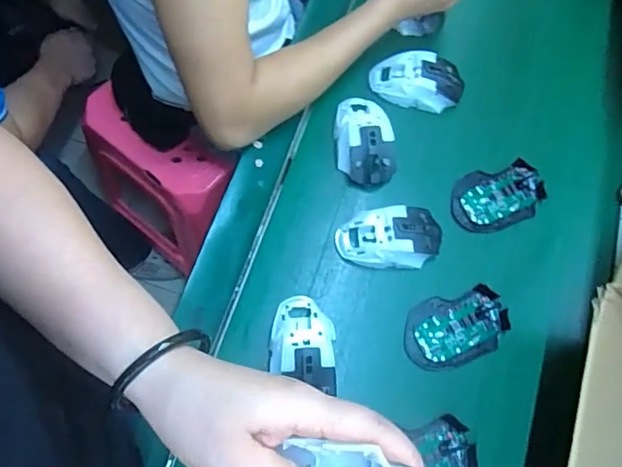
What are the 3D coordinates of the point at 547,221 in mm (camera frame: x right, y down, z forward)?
(284, -15, 622)

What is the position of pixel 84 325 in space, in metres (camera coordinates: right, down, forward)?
(-0.117, 0.047, 0.268)

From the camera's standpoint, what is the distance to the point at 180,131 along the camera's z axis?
89.2cm

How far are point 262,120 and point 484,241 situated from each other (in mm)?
289

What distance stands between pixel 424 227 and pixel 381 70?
0.214m

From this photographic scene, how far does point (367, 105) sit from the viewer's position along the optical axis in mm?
626

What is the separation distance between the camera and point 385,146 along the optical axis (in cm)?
59.5

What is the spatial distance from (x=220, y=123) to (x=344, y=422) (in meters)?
0.387

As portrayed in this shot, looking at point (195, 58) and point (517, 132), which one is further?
point (517, 132)

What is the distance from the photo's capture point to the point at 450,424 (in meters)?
0.516

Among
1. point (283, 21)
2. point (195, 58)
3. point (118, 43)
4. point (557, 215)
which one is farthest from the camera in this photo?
point (118, 43)

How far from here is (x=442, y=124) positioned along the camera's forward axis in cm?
65.8

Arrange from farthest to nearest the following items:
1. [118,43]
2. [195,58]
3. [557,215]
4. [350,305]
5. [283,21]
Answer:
[118,43] → [283,21] → [557,215] → [350,305] → [195,58]

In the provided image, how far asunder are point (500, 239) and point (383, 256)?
151 millimetres

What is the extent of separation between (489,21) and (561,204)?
0.884 ft

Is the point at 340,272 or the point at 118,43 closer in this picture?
the point at 340,272

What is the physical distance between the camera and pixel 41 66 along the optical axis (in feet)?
2.962

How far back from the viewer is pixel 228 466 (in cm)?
24.4

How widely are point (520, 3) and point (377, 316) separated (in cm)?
49.0

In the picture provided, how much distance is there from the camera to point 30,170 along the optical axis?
1.036ft

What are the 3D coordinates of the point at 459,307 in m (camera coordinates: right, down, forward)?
(0.161, 0.081, 0.562)

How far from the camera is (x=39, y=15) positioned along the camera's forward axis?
1.024 metres

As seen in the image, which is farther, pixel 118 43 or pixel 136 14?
pixel 118 43
